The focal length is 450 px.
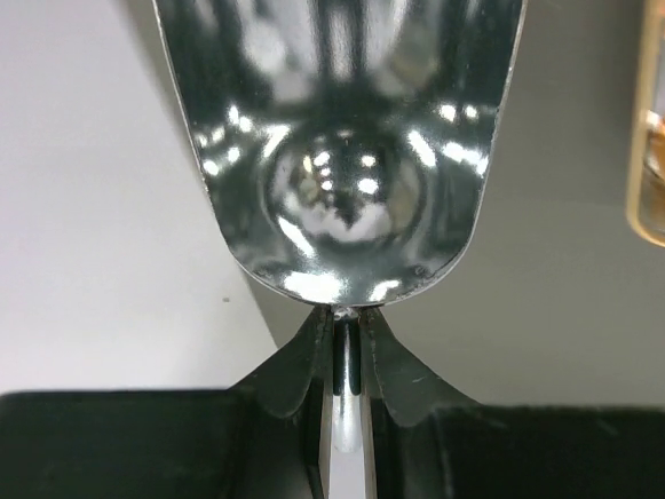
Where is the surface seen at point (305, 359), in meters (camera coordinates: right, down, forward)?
(-0.006, 0.023, 0.095)

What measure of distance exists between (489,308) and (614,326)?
0.089m

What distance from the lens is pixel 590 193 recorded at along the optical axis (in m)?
0.252

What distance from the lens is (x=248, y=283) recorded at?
23.09 inches

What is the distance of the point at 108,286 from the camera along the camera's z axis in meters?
0.438

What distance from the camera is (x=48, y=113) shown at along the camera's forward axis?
368 millimetres

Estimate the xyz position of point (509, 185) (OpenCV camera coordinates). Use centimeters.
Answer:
(11.1, -4.0, 27.8)

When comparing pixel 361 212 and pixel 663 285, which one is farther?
pixel 663 285

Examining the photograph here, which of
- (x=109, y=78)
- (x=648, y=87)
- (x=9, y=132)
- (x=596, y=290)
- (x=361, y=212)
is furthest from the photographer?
(x=109, y=78)

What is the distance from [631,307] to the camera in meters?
0.283

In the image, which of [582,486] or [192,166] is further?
[192,166]

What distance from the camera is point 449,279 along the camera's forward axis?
1.184ft

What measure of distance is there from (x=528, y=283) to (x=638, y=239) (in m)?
0.080

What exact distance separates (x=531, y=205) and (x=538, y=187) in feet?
0.049

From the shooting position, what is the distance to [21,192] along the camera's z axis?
363 mm

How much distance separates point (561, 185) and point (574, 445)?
0.859 feet

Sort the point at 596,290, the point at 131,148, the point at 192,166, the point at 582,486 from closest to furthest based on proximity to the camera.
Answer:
the point at 582,486 < the point at 596,290 < the point at 131,148 < the point at 192,166

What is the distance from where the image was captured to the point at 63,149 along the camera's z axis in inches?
15.02

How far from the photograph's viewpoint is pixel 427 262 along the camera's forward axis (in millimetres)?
113

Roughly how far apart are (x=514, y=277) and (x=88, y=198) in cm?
36.9

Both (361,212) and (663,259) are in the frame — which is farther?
(663,259)

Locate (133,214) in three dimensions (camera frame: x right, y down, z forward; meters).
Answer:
(-0.196, -0.034, 0.445)

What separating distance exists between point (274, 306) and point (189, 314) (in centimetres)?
10.6
